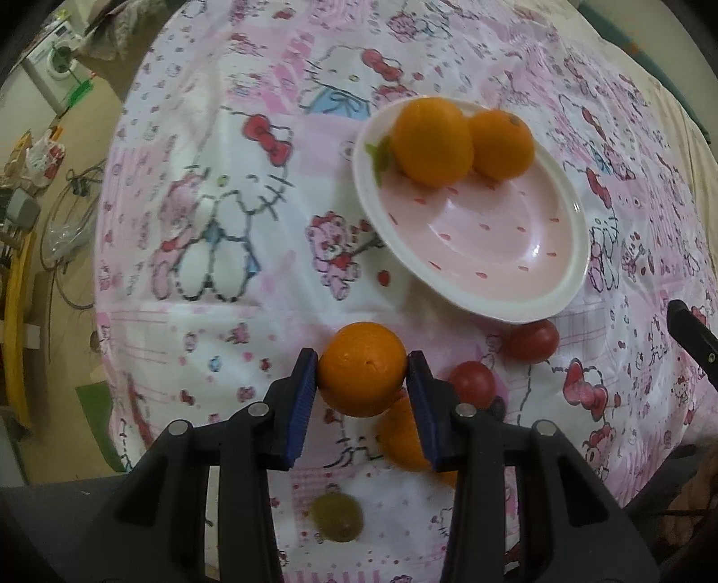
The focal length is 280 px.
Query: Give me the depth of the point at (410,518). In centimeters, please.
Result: 12.3 centimeters.
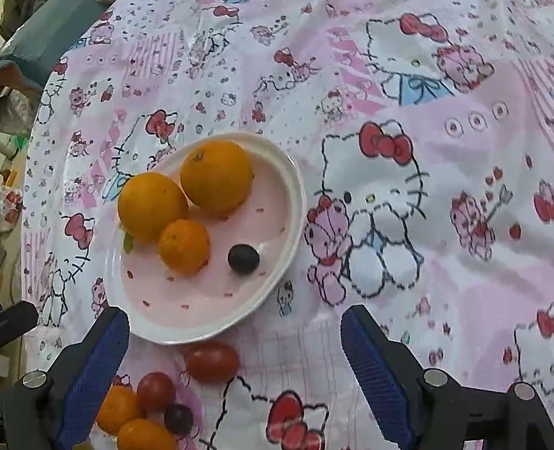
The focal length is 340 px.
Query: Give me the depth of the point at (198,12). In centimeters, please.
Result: 44.1 centimeters.
